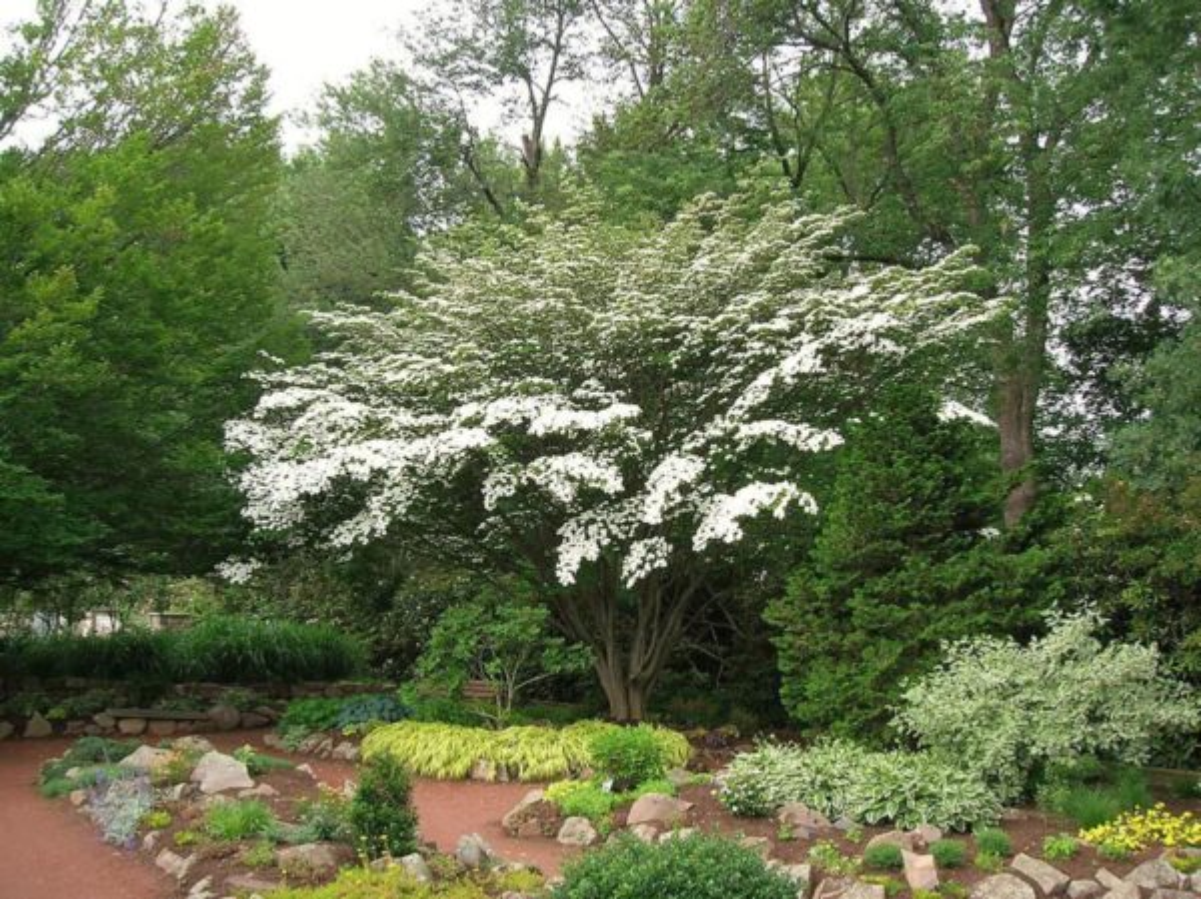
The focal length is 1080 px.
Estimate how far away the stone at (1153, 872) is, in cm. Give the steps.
Opposite edges: (1124, 879), (1180, 873)
Physical size ≈ 29.4 cm
Size in the image = √((1180 - 1124)² + (879 - 873)²) = 56 px
Depth = focal length × physical size / size in the image = 1080 × 29.4 / 56 = 567.0 cm
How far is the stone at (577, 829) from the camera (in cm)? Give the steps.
Opposite edges: (557, 834), (599, 834)
Physical size ≈ 28.2 cm
Size in the image = 599 - 557 = 42 px
Depth = focal length × physical size / size in the image = 1080 × 28.2 / 42 = 725.1 cm
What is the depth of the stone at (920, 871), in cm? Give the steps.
Opposite edges: (916, 852), (916, 892)
Physical size ≈ 21.0 cm
Size in the image = 892 - 852 = 40 px
Depth = focal length × physical size / size in the image = 1080 × 21.0 / 40 = 567.0 cm
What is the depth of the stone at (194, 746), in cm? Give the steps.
Opposite edges: (172, 740), (213, 747)
Physical size ≈ 34.6 cm
Size in the image = √((213 - 172)² + (747 - 740)²) = 42 px
Depth = focal length × physical size / size in the image = 1080 × 34.6 / 42 = 889.7 cm
